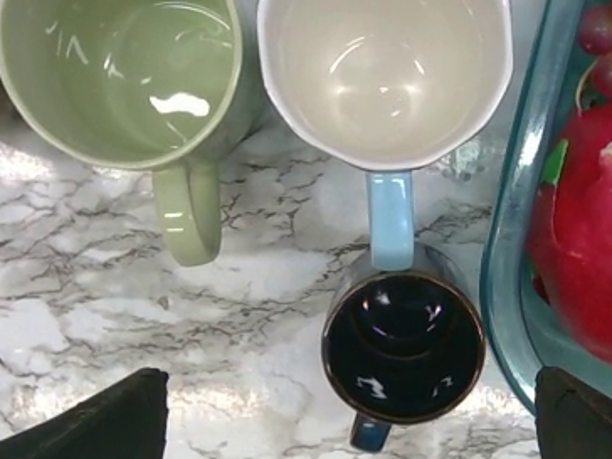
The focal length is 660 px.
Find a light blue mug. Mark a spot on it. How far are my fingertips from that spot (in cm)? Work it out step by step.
Where the fingertips would meet: at (349, 385), depth ≈ 14.9 cm
Light blue mug: at (384, 7), depth ≈ 26.7 cm
Ahead = object depth - fingertip depth = 26.7 - 14.9 = 11.8 cm
Right of the fingertips ≈ 0.9 cm
Down from the fingertips ≈ -13.7 cm
Distance = √(ahead² + right² + down²) = √(11.8² + 0.9² + (-13.7)²) = 18.1 cm
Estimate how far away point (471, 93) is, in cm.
22.8
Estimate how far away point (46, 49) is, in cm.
25.3
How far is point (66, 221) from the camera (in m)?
0.325
